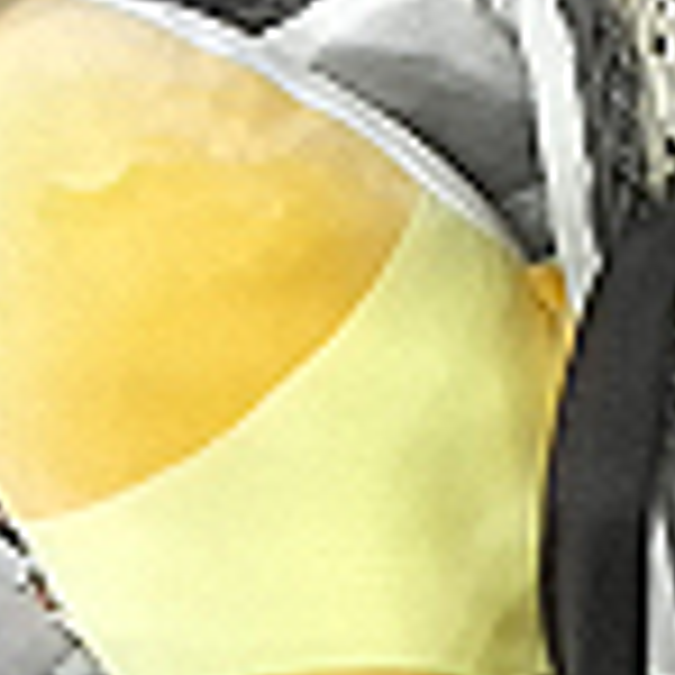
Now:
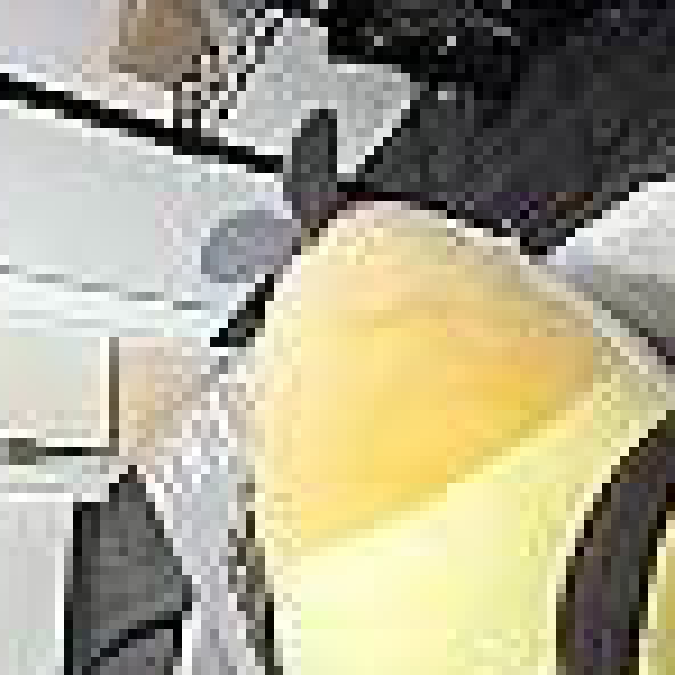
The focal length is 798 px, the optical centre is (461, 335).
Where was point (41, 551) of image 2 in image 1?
out of view
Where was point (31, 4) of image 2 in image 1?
out of view
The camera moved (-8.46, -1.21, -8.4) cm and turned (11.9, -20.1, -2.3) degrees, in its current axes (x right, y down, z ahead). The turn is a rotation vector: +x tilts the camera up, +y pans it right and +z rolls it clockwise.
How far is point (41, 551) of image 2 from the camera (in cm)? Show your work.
Same point in image 1: out of view, so can't triangulate
Depth ~ 266.8 cm
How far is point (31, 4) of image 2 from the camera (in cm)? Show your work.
Same point in image 1: out of view, so can't triangulate
Depth ~ 101.1 cm
